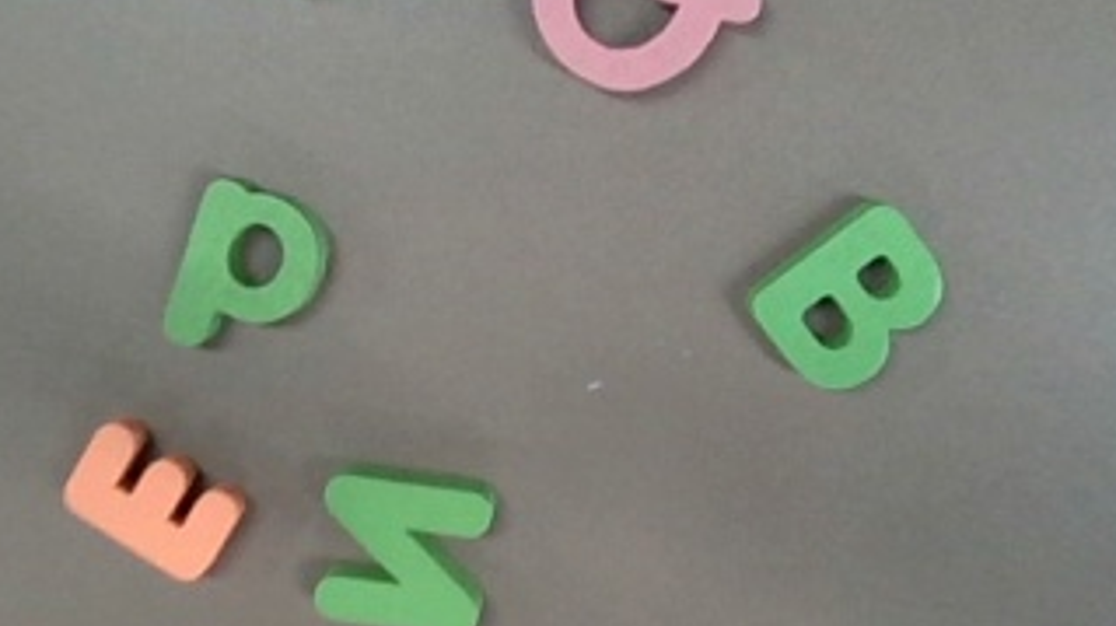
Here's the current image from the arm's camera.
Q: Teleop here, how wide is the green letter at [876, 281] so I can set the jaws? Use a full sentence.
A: Edge to edge, the green letter at [876, 281] spans 3.2cm.
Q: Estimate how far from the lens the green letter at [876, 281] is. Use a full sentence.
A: The range from the camera to the green letter at [876, 281] is 24.6cm.
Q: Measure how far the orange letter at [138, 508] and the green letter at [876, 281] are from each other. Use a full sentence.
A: The estimated distance from the green letter at [876, 281] to the orange letter at [138, 508] is 14.5cm.
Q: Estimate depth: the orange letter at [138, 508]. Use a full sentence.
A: The orange letter at [138, 508] sits 26.1cm from the camera.
